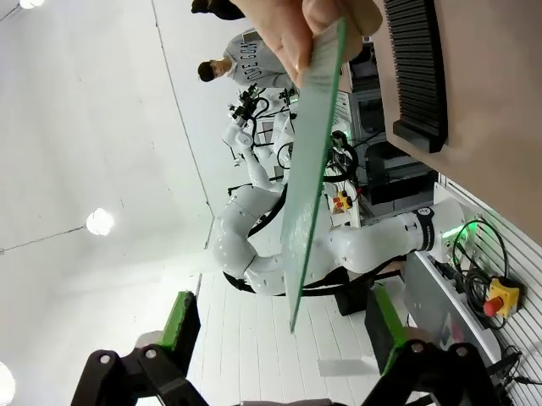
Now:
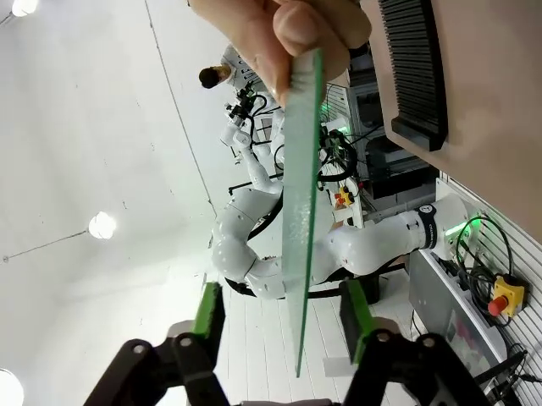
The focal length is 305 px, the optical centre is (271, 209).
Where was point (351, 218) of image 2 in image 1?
[348, 223]
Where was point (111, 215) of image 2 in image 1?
[109, 212]
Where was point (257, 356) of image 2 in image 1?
[250, 358]
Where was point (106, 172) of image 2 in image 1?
[105, 169]
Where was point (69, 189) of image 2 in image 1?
[67, 185]
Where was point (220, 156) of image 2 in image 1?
[219, 159]
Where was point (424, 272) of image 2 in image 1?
[420, 275]
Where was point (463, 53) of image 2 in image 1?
[464, 59]
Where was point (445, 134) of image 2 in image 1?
[444, 136]
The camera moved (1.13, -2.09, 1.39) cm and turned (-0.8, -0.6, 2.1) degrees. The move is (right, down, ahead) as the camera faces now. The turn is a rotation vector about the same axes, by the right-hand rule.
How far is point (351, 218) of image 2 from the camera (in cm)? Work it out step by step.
Match in image 1: (348, 223)
Lens distortion: small
Corrected for the turn = (348, 223) rotated by (0.8, 0.6, -2.1) degrees = (352, 216)
Shift in y = 216 - 218 = -2 px, too small to triangulate
Depth by eye ≈ 221.3 cm
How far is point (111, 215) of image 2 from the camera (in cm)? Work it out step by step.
Match in image 1: (109, 212)
Lens distortion: too large to triangulate
Depth by eye ≈ 520.3 cm
